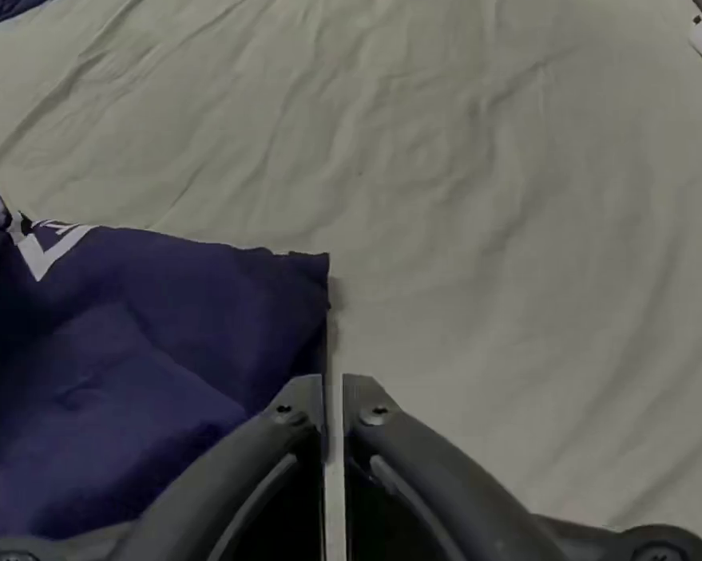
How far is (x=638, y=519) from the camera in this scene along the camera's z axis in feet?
0.659

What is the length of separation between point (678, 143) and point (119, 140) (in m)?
0.514

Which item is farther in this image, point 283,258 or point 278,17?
point 278,17

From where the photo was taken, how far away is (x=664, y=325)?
25.1 centimetres

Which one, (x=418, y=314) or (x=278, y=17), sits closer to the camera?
(x=418, y=314)

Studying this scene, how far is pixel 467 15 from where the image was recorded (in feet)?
1.415

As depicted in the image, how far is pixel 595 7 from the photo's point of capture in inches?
16.87

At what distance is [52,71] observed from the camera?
465 millimetres

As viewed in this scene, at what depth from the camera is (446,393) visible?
0.252 metres

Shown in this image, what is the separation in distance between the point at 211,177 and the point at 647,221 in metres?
0.339

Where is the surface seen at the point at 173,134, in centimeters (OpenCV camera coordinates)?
(-16.3, -12.9, 37.7)

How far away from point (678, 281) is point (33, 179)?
554 mm

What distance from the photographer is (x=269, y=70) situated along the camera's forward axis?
408 mm

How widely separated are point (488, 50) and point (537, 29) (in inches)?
3.12

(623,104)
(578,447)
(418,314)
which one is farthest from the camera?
(623,104)

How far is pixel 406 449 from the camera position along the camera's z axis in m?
0.080

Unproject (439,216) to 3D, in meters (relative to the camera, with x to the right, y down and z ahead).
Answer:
(0.062, -0.043, 0.310)

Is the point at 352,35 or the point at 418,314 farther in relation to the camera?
the point at 352,35

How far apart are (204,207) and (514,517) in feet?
1.035

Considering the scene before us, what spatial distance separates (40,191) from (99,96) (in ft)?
0.450

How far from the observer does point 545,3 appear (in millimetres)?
436

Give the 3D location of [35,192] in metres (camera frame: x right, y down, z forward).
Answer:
(-0.300, -0.070, 0.359)

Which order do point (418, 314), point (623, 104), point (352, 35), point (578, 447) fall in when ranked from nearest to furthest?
point (578, 447) < point (418, 314) < point (623, 104) < point (352, 35)
